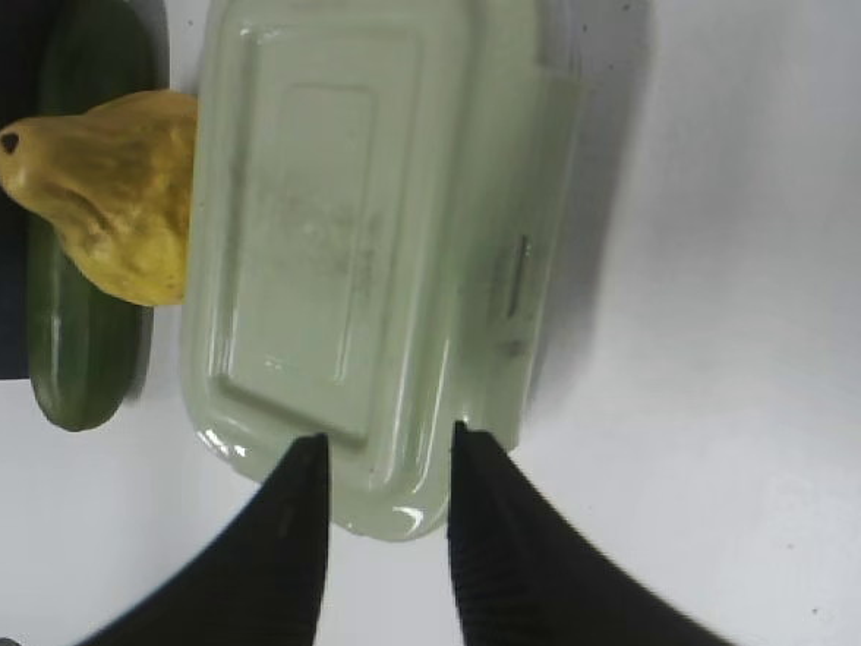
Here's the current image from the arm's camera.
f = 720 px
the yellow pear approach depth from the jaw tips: 12.8 centimeters
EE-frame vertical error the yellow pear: up 2.3 centimeters
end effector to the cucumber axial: 16.6 centimeters
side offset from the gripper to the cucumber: left 11.9 centimeters
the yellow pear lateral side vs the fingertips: left
